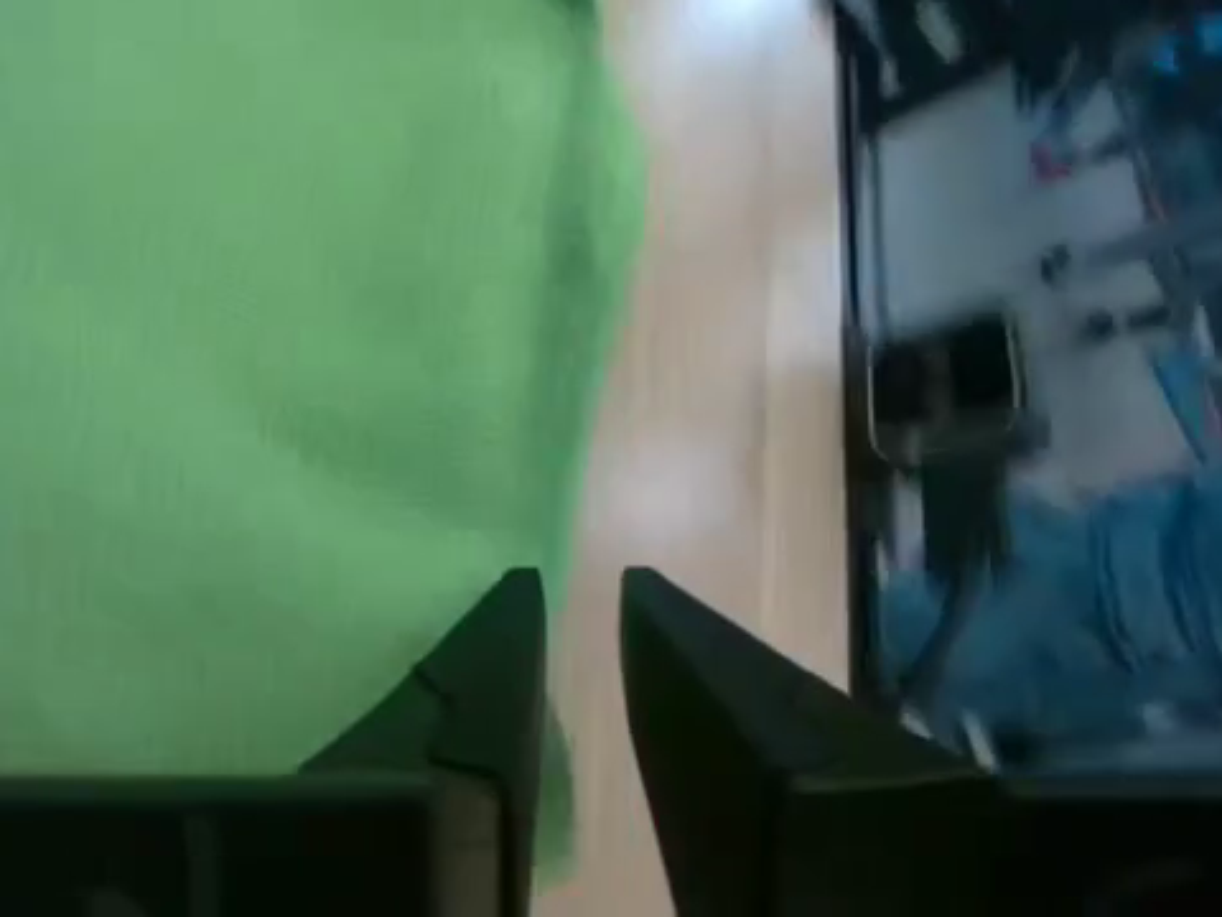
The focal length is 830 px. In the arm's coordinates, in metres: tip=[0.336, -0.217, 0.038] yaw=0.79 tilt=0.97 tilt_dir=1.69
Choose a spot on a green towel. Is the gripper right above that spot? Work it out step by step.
Green towel: pixel (159, 263)
Spot straight below the gripper: (414, 642)
Gap right in the image ≈ -0.050 m
Gap up in the image ≈ 0.052 m
Image right, in the arm's axes = (cos(yaw), sin(yaw)) = (cos(0.79), sin(0.79)) = (0.704, 0.710)
Image up, in the arm's axes = (-sin(yaw), cos(yaw)) = (-0.710, 0.704)
Move = gap right × image right + gap up × image up = -0.050 × (0.704, 0.710) + 0.052 × (-0.710, 0.704) = (-0.072, 0.001) m
Goal = tip + move = (0.336, -0.217) + (-0.072, 0.001) = (0.264, -0.216) m
Length of the move = √((-0.072)² + 0.001²) = 0.072 m
Lined up (within 0.02 m)? 0.072 ≥ 0.02, so no
